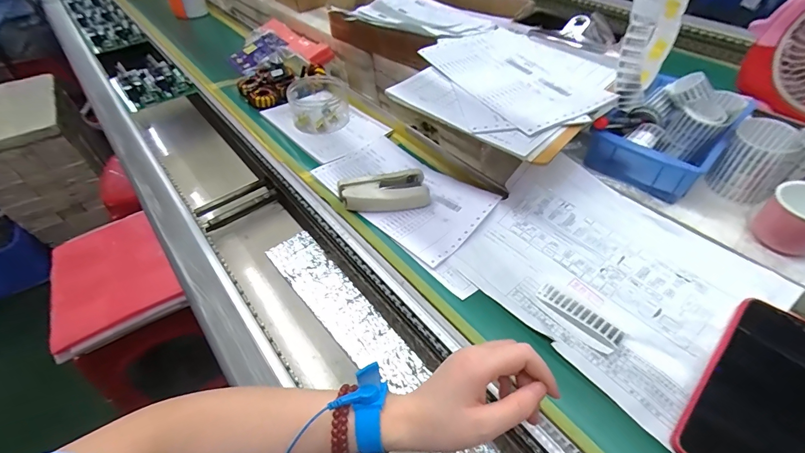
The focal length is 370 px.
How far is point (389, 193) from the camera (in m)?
0.48
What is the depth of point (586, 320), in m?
0.37
